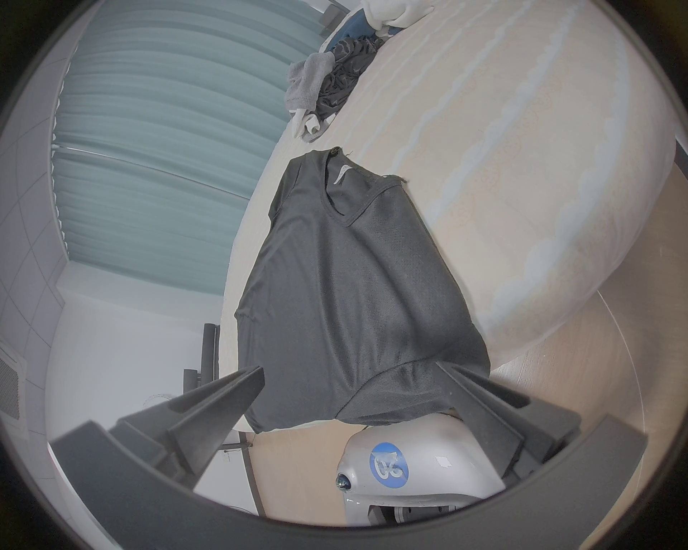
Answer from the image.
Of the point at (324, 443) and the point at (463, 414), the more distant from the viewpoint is the point at (324, 443).
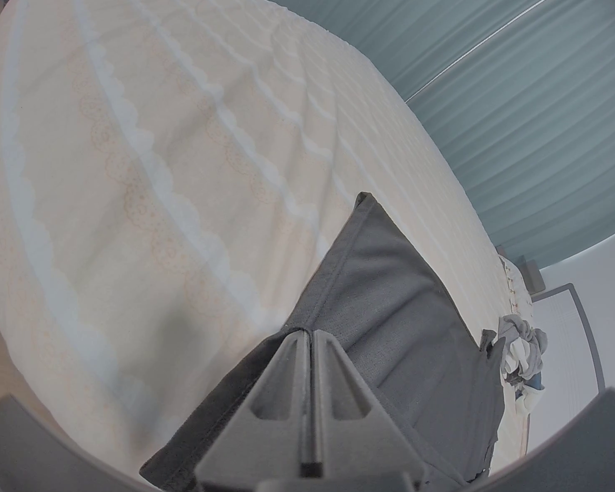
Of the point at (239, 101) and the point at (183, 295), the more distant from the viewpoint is the point at (239, 101).
